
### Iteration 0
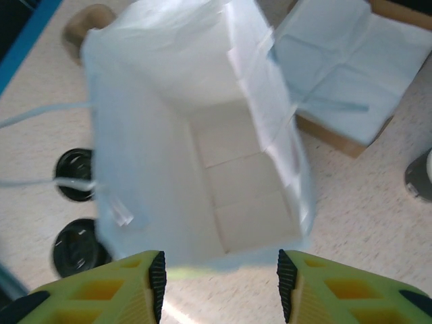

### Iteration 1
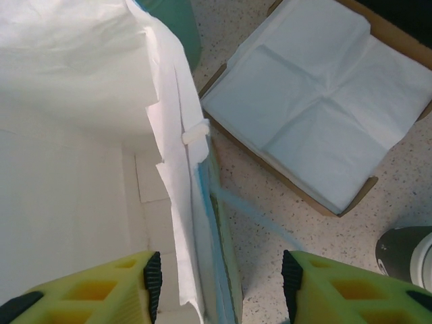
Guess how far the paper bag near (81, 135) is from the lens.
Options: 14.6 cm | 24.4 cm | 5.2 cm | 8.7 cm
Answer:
24.4 cm
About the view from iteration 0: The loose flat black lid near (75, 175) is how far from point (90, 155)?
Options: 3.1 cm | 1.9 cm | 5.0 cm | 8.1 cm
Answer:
5.0 cm
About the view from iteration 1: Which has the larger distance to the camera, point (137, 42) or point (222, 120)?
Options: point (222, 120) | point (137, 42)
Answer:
point (222, 120)
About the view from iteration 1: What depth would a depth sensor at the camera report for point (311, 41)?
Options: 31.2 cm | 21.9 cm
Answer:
31.2 cm
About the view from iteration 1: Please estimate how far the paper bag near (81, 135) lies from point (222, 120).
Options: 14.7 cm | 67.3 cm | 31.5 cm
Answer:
14.7 cm
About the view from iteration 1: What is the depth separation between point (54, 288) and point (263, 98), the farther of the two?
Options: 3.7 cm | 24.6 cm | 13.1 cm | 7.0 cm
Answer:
24.6 cm
